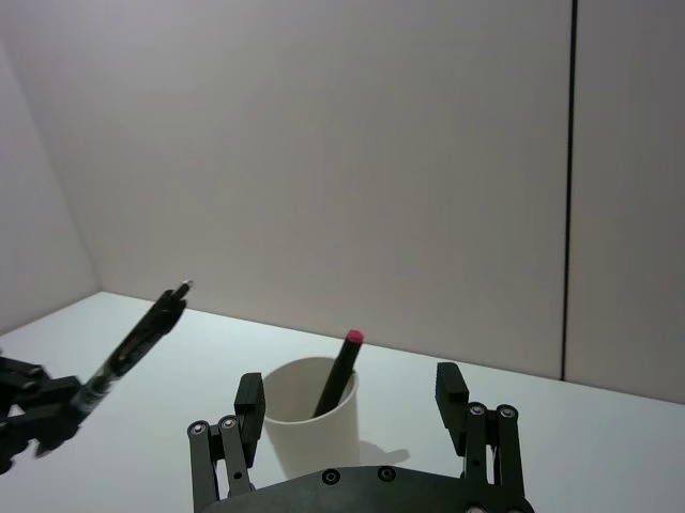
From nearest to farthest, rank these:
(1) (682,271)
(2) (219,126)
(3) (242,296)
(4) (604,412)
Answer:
(1) (682,271) < (4) (604,412) < (2) (219,126) < (3) (242,296)

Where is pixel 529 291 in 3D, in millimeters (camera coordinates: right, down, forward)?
(194, 35, 432)

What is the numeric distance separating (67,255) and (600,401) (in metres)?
0.91

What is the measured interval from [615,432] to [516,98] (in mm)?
314

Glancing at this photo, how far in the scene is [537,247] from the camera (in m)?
0.41

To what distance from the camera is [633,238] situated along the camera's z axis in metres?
0.36

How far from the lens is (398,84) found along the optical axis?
0.42 metres

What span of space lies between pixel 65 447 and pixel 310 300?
341mm

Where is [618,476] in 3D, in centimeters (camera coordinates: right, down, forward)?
(22.7, 18.0, 34.2)

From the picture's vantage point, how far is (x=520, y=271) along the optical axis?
1.406ft

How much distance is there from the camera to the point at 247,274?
644mm

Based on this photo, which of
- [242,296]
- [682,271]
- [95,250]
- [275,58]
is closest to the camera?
[682,271]

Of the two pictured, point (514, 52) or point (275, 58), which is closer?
point (514, 52)

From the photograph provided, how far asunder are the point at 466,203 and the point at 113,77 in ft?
1.78

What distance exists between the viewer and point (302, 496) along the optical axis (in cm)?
9.8

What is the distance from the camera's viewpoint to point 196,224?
661mm

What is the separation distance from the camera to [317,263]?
1.851 feet

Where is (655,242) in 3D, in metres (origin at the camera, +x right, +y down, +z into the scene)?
(0.269, -0.013, 0.357)

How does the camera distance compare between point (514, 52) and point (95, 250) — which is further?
point (95, 250)

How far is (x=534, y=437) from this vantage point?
0.39m

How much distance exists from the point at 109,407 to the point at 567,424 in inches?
21.01

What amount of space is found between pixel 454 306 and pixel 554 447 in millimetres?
169
